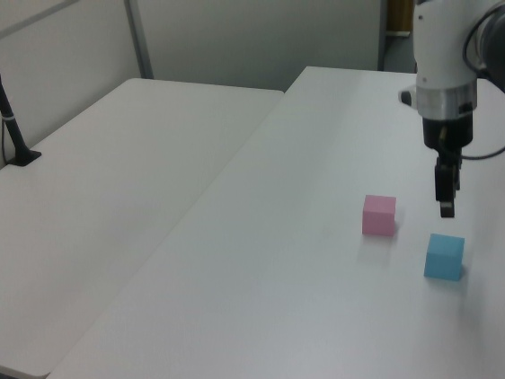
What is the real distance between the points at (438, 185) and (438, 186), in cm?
0.1
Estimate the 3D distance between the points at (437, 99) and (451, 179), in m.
0.123
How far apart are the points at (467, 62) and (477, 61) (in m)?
0.021
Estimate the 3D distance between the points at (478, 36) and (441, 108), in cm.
10.9
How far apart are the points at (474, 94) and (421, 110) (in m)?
0.078
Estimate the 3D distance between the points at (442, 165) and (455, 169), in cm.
3.9
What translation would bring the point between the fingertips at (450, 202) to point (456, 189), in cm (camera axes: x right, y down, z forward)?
2.1, -2.4, 3.0
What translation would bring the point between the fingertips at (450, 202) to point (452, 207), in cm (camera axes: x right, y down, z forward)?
-1.4, 1.0, -5.2
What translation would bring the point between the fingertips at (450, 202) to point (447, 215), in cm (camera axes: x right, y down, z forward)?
-2.0, 2.3, -4.8
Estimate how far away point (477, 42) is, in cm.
76.8
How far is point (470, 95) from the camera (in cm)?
80.5
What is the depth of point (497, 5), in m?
0.757
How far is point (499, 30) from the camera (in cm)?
70.0
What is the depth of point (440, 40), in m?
0.759
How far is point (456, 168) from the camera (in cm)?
87.0
